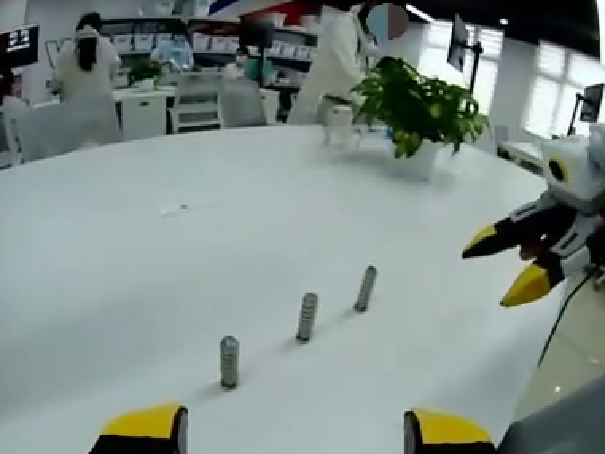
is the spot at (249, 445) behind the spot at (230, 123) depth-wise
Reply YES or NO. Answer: NO
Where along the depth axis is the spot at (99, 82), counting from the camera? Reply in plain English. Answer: About 1887 millimetres from the camera.
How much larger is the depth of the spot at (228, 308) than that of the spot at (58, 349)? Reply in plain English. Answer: Roughly 102 millimetres farther from the camera.
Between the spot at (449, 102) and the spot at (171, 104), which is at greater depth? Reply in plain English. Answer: The spot at (171, 104) is the farther one.
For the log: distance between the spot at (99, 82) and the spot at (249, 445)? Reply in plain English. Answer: Looks like 2465 millimetres.
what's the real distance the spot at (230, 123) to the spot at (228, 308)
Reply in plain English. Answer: Roughly 2506 millimetres.
